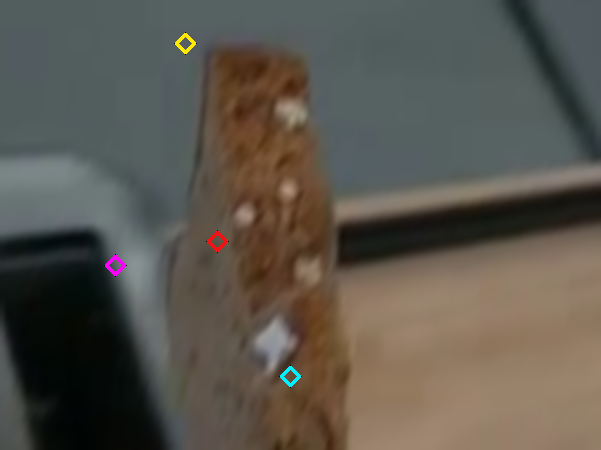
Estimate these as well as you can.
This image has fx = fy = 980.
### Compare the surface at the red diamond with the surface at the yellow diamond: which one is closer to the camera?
The surface at the red diamond.

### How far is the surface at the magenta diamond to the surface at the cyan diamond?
19 cm.

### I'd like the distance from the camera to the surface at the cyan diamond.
9 cm.

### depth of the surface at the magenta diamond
27 cm.

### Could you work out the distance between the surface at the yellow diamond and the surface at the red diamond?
169 cm.

